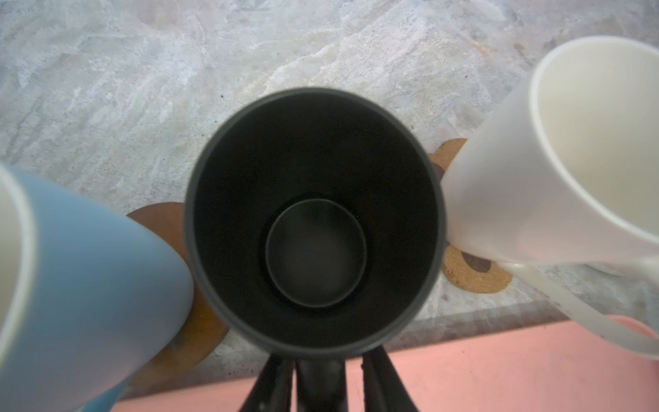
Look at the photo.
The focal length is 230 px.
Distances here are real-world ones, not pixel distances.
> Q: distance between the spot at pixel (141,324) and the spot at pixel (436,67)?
0.292 metres
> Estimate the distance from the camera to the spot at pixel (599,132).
0.117 metres
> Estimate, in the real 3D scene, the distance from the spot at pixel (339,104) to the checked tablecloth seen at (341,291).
This image doesn't seem to have a checked tablecloth in it.
